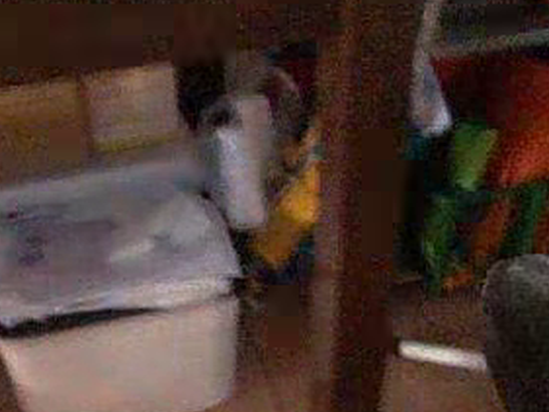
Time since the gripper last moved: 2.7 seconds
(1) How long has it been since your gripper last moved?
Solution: It has been 2.7 seconds since my gripper last moved.
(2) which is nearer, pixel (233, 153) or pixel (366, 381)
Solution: pixel (366, 381)
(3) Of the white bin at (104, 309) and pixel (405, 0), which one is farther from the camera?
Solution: the white bin at (104, 309)
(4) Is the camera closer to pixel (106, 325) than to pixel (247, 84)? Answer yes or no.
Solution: yes
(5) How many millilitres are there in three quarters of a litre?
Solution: 750 millilitres
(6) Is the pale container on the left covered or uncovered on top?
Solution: It is covered on top.
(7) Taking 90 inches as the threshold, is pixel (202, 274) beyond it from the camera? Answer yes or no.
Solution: no
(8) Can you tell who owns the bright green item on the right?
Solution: No, I can't tell from the photo who owns it.
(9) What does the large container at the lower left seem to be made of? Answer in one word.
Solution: Plastic
